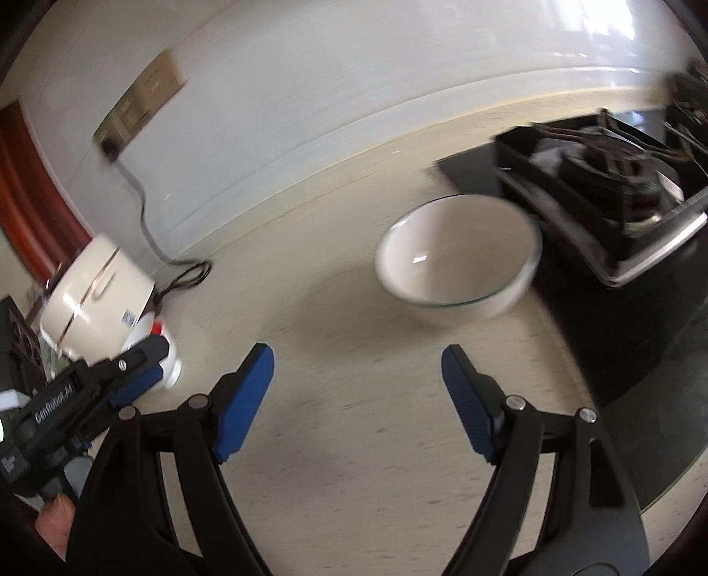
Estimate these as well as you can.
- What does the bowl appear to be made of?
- Glazed ceramic
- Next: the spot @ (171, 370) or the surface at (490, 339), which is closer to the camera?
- the surface at (490, 339)
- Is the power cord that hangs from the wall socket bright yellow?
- No, the power cord hanging from the wall socket is dark in colour.
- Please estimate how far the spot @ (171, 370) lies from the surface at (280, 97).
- roughly 42.1 cm
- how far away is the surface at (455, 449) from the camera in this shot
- roughly 13.0 cm
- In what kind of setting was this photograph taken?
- The photograph appears to have been taken in a kitchen, at a countertop beside a gas stove.
